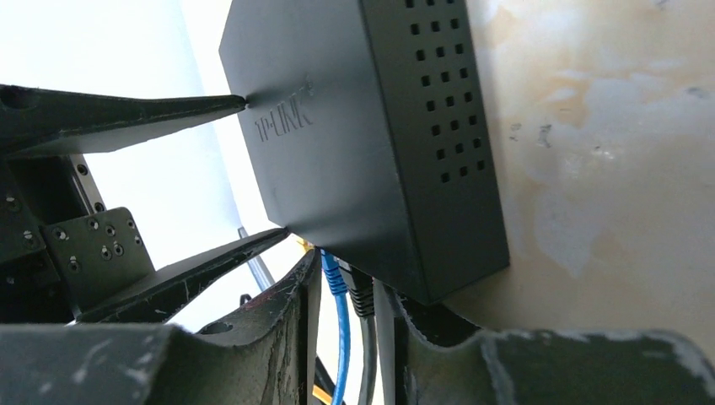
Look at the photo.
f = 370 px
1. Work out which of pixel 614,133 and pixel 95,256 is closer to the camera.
pixel 614,133
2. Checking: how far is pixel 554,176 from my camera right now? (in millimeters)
about 70 millimetres
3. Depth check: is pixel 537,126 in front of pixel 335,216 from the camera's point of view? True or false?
true
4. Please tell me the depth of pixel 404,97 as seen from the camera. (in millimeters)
about 71 millimetres
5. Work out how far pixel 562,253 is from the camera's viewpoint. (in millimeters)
about 73 millimetres
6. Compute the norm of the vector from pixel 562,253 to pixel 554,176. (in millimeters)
about 16 millimetres
